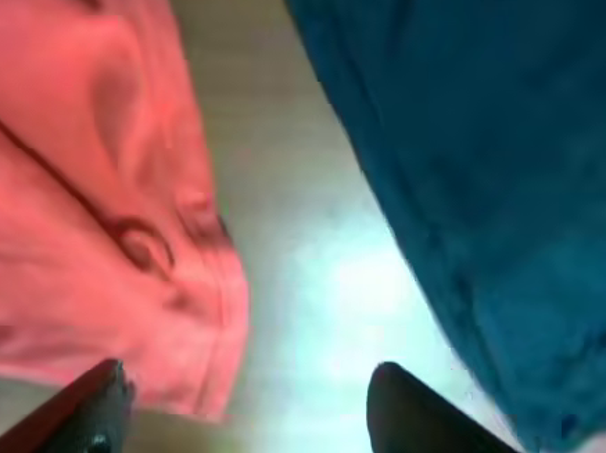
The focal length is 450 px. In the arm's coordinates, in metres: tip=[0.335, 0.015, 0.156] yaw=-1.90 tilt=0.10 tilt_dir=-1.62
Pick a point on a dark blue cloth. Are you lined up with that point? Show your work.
Dark blue cloth: pixel (508, 75)
Where the gripper would land: (220, 165)
Error right in the picture ≈ 0.152 m
Error up in the picture ≈ 0.047 m
Picture right, in the arm's axes = (cos(yaw), sin(yaw)) = (cos(-1.90), sin(-1.90)) = (-0.323, -0.946)
Picture up, in the arm's axes = (-sin(yaw), cos(yaw)) = (0.946, -0.323)
Move = error right · picture right + error up · picture up = 0.152 · (-0.323, -0.946) + 0.047 · (0.946, -0.323) = (-0.005, -0.159) m
New position = tip + move = (0.335, 0.015) + (-0.005, -0.159) = (0.330, -0.144) m
Length of the move = √((-0.005)² + (-0.159)²) = 0.159 m
Lined up (within 0.02 m)? 0.159 ≥ 0.02, so no
